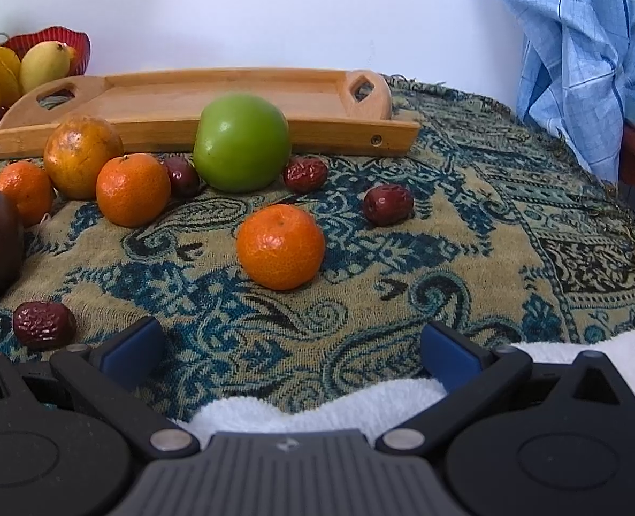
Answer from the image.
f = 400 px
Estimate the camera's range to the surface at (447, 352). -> 11.2 centimetres
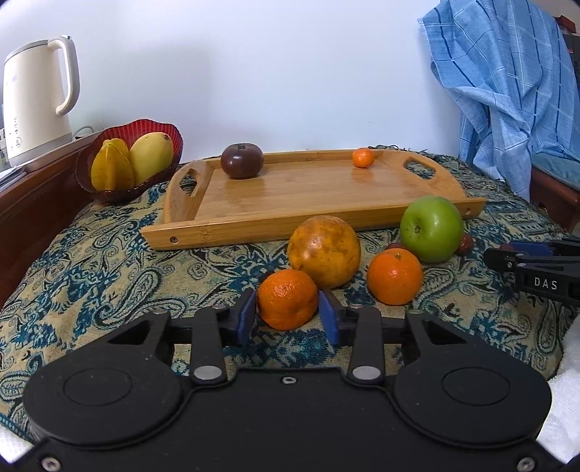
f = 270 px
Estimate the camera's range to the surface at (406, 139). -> 69.3 centimetres
